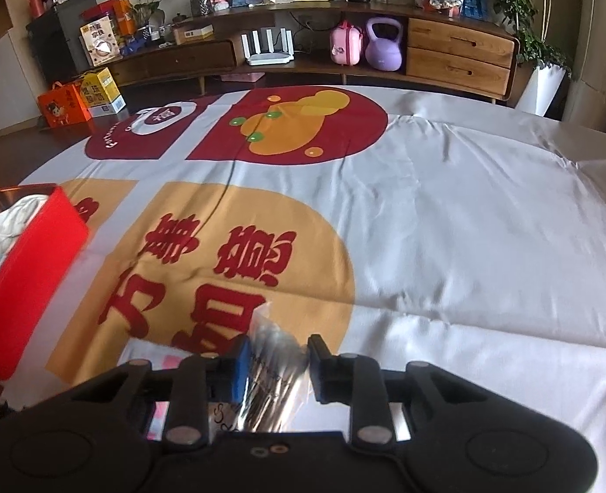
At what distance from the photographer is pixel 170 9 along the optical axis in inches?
61.08

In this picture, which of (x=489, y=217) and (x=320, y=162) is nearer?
(x=489, y=217)

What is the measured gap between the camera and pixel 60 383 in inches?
7.04

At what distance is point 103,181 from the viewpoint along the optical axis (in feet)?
1.14

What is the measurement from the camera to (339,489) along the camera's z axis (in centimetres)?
4.1

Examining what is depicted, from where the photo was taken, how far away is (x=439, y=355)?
7.20 inches

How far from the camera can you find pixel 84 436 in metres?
0.04

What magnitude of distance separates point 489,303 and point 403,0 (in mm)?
1784

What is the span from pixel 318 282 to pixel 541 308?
0.593 ft

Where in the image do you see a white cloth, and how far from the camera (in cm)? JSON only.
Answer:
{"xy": [463, 230], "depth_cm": 25.6}

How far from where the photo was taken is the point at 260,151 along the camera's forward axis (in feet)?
1.14

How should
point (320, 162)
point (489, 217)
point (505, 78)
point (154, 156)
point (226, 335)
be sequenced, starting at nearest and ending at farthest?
point (226, 335)
point (489, 217)
point (320, 162)
point (154, 156)
point (505, 78)

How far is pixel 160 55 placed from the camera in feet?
4.93

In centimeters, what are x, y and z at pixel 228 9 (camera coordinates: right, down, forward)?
(-37.8, -132.1, 142.2)

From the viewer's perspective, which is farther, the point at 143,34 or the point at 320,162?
the point at 143,34

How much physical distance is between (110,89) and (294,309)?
2.15m

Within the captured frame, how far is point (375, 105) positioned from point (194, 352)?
14.93 inches

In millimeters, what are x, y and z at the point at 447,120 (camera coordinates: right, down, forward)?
(194, -168, 381)

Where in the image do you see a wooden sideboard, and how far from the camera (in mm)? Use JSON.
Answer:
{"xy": [458, 55], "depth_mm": 1180}
